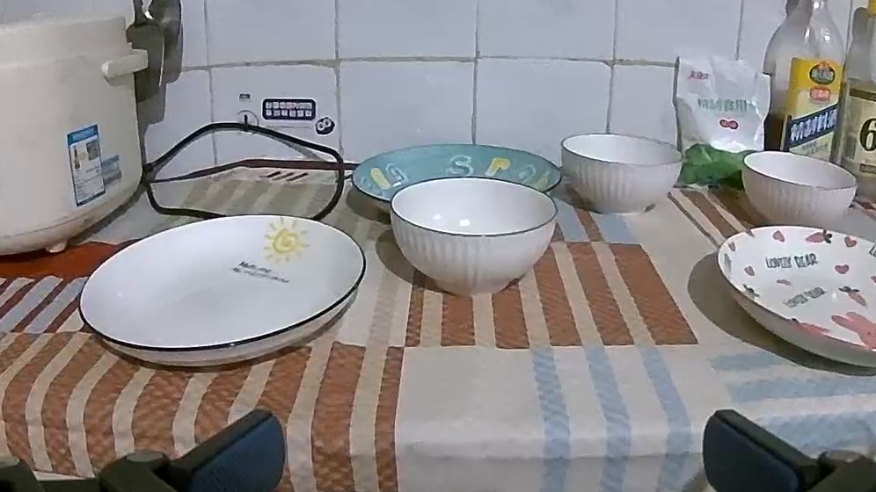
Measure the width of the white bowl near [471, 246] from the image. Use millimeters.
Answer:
It's about 104 mm across.
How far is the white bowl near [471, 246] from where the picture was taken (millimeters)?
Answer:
Estimated at 415 mm.
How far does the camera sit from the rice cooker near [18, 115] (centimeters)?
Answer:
Somewhere near 42.7 cm.
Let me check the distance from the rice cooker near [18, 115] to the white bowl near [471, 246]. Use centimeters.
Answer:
~39.0 cm
